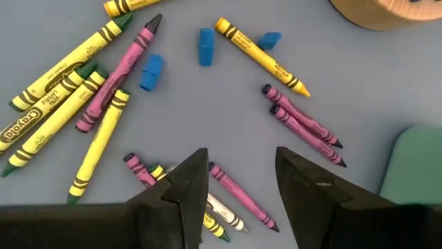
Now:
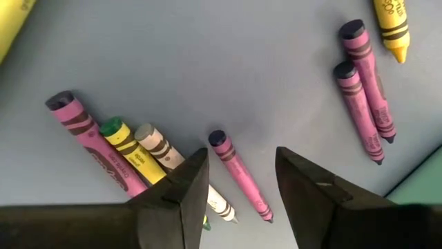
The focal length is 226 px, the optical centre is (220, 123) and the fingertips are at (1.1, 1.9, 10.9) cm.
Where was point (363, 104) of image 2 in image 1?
[297, 125]
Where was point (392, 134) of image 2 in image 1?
[335, 141]
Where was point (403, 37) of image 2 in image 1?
[297, 83]
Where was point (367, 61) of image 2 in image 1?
[283, 101]
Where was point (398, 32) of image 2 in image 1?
[293, 82]
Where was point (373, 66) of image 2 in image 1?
[288, 103]
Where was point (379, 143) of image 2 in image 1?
[329, 149]
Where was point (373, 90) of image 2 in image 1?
[299, 115]
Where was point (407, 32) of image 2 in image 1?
[298, 81]
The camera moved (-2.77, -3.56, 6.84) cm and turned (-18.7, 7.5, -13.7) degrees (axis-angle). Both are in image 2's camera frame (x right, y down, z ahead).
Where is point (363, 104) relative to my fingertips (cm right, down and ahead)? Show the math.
Match in image 1: (297, 125)
Lens distortion: small
Corrected for the turn = (297, 125) rotated by (18.7, -7.5, 13.7) degrees = (274, 66)
Disparity in x = 274 - 363 = -89 px
Pixels from centre = 274 - 220 = 54 px
Depth = (focal length * move right - pixels from centre * move ahead) / disparity = (226 * (-2.77) - 54 * 6.84) / (-89) = (-626.02 - 369.36) / (-89) = -995.38 / (-89) = 11.2 cm
Right of the camera = (x - centre x) * depth / focal length = (363 - 220) * 11.2 / 226 = 7.1 cm
Down from the camera = (y - centre y) * depth / focal length = (104 - 123) * 11.2 / 226 = -0.9 cm
From the fingertips = (right, down, depth) - fingertips = (7.1, -0.9, 11.2) - (1.1, 1.9, 10.9) = (6.0, -2.8, 0.3) cm
Would the fingertips close on that exact spot? no
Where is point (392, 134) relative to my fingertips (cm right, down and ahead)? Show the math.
Match in image 1: (335, 141)
Lens distortion: small
Corrected for the turn = (335, 141) rotated by (18.7, -7.5, 13.7) degrees = (302, 90)
Disparity in x = 302 - 392 = -90 px
Pixels from centre = 302 - 220 = 82 px
Depth = (focal length * move right - pixels from centre * move ahead) / disparity = (226 * (-2.77) - 82 * 6.84) / (-90) = (-626.02 - 560.88) / (-90) = -1186.9 / (-90) = 13.2 cm
Right of the camera ≈ 10.2 cm
Down from the camera ≈ 0.7 cm
From the fingertips = (right, down, depth) - fingertips = (10.2, 0.7, 13.2) - (1.1, 1.9, 10.9) = (9.1, -1.2, 2.3) cm
Would the fingertips close on that exact spot? no
